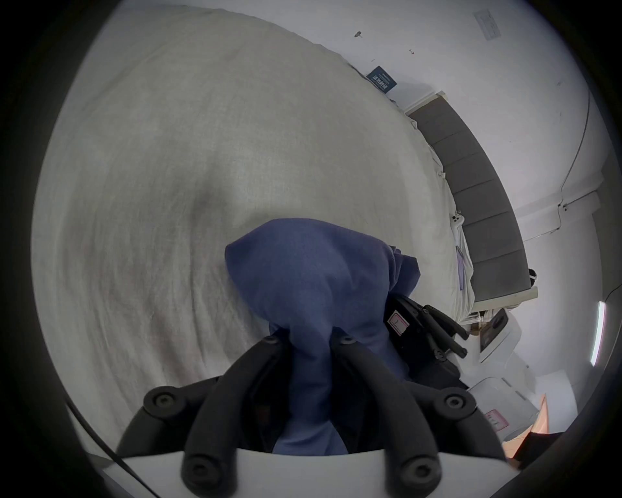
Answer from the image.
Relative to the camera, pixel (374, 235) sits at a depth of 22.4 centimeters.
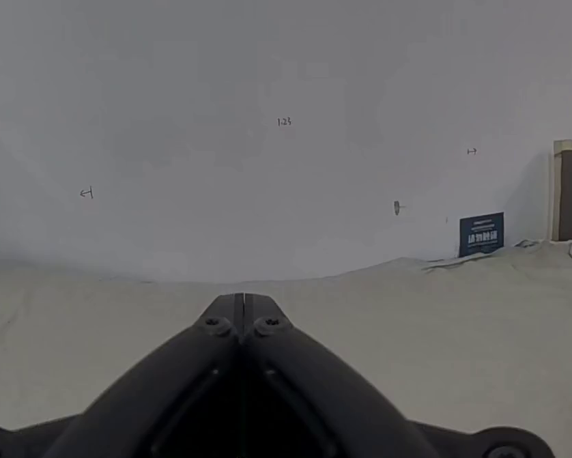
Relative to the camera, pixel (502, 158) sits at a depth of 116.8 centimeters.
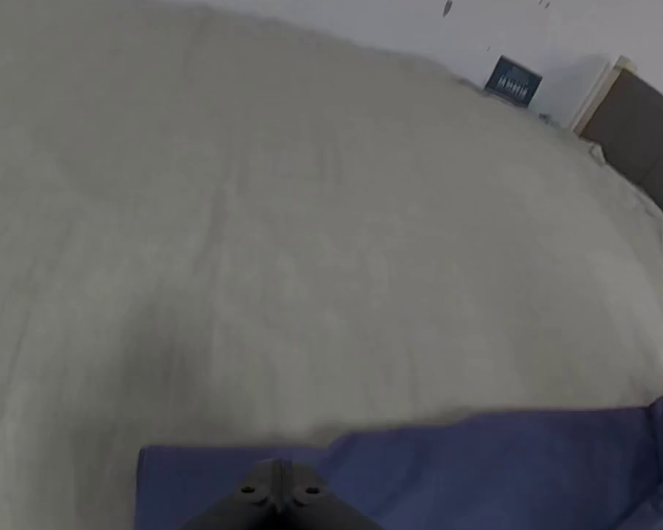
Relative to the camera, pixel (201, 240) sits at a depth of 29.5 centimeters.
